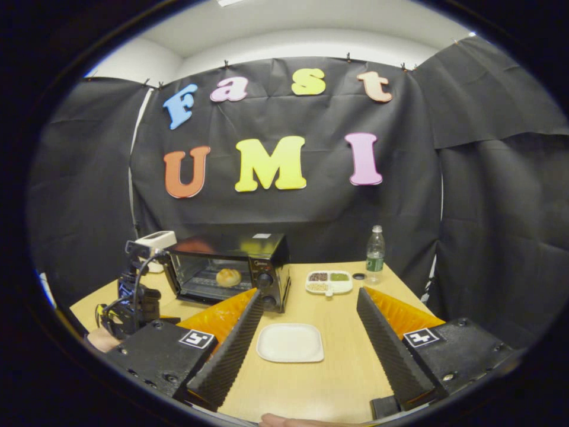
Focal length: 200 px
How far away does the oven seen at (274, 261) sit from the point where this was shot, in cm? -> 44.0 cm
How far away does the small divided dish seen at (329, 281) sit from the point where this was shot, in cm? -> 60.1 cm
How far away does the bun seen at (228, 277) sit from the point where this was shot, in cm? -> 52.8 cm
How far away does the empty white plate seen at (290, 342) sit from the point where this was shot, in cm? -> 33.6 cm
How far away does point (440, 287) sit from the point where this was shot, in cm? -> 71.8 cm
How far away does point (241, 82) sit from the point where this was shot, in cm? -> 95.2 cm
